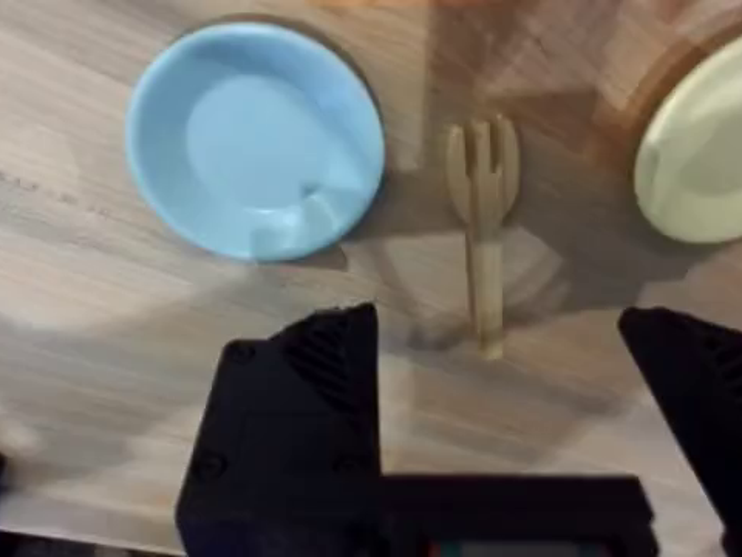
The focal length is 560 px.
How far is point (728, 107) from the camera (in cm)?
19.2
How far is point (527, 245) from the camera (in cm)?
22.4
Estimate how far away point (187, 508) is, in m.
0.10
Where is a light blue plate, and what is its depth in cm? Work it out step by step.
Pixel: (257, 149)
Opposite edges: (164, 51), (346, 233)
Span in the image = sqrt((346 - 164)^2 + (233 - 51)^2) = 257 px
Actual span: about 7.8 cm
Depth = focal length * actual span / span in the image = 560 * 7.8 / 257 = 17.0 cm
